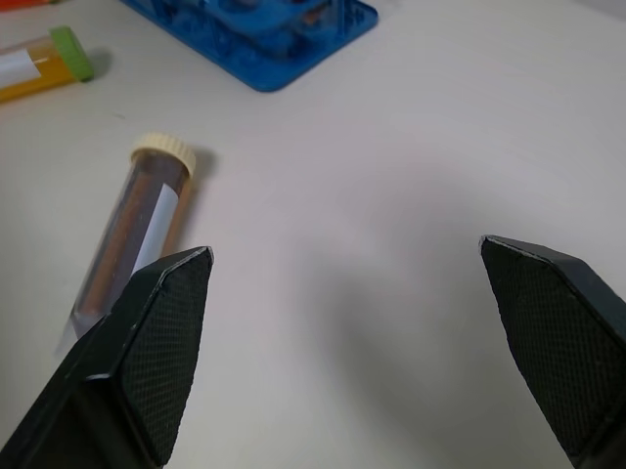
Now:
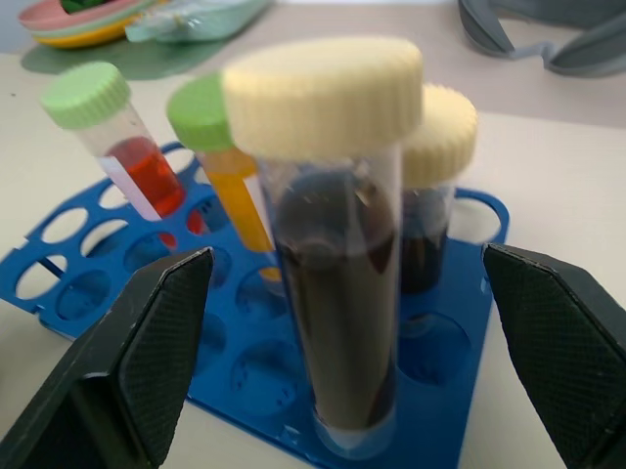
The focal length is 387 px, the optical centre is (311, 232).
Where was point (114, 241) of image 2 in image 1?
out of view
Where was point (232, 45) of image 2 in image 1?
out of view
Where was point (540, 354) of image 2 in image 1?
on the gripper
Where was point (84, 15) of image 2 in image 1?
out of view
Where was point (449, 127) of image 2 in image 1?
out of view
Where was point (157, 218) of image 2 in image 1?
out of view
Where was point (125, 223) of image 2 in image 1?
out of view
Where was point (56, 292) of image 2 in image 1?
out of view
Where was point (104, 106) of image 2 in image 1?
out of view
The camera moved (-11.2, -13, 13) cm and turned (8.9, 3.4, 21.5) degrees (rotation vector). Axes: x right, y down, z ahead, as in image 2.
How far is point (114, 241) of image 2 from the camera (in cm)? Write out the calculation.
Same point in image 1: out of view, so can't triangulate
Depth by eye ≈ 20.6 cm
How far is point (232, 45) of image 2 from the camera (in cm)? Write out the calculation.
Same point in image 1: out of view, so can't triangulate
Depth by eye ≈ 44.3 cm
